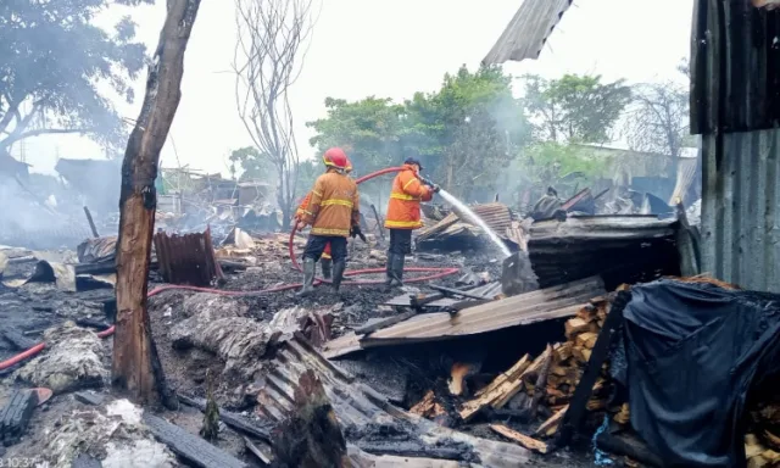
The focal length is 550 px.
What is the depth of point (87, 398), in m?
4.164
